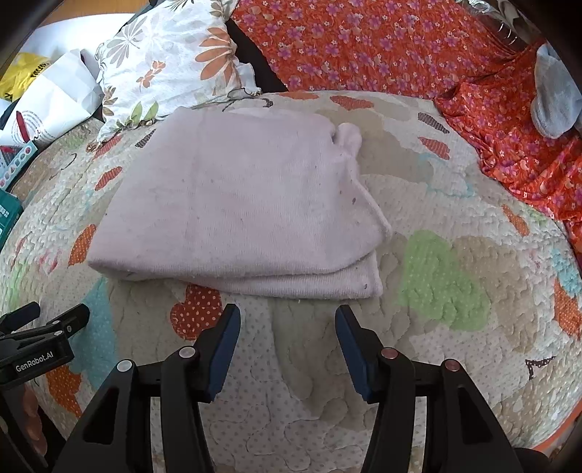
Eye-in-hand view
### What is the depth value of the pale pink garment at pixel (240, 204)? A rough figure will do.
Approx. 147 mm.

### What is the depth value of the heart-patterned quilt at pixel (437, 284)? A rough figure will do.
Approx. 141 mm.

### What is the depth value of the spot at pixel (118, 335)? A rough figure will do.
Approx. 121 mm.

### What is the depth value of the spot at pixel (351, 146)? A rough figure will do.
Approx. 215 mm.

